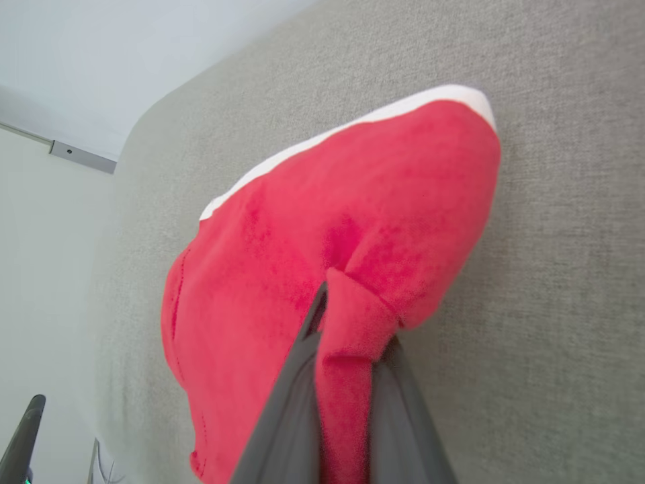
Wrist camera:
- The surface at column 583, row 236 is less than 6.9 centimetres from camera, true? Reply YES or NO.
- NO
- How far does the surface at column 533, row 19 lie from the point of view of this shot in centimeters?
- Depth: 14.2 centimetres.
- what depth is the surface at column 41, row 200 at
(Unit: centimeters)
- Its depth is about 85.7 centimetres.
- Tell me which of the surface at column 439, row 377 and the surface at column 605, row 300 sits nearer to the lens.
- The surface at column 605, row 300 is nearer.
